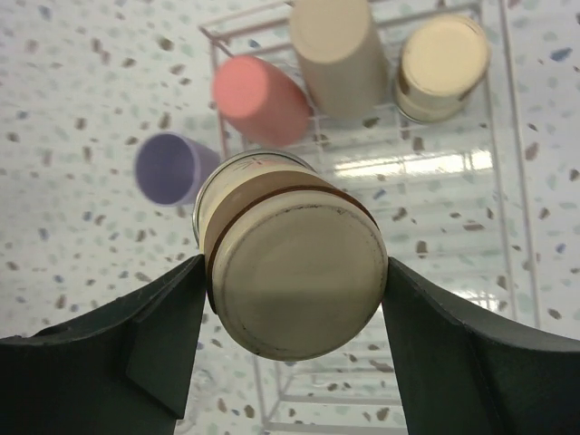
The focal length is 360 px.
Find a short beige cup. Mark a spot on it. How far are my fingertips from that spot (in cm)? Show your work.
Where the fingertips would meet: at (293, 266), depth ≈ 14.9 cm
Short beige cup: at (443, 58), depth ≈ 27.5 cm
Forward = object depth − fingertip depth = 27.5 − 14.9 = 12.6 cm
Right of the fingertips ≈ 11.6 cm
Down from the fingertips ≈ -14.6 cm
Straight-line distance = √(forward² + right² + down²) = √(12.6² + 11.6² + (-14.6)²) = 22.5 cm
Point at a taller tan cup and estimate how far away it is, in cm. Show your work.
Location: (333, 47)
Edge pixels: (300, 68), (379, 43)
Size in pixels = √((379 − 300)² + (68 − 43)²) = 83 px
Physical size ≈ 6.4 cm
Depth = focal length × physical size ÷ size in pixels = 360 × 6.4 ÷ 83 = 27.8 cm
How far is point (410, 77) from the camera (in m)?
0.284
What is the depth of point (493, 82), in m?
0.384
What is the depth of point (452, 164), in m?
0.400
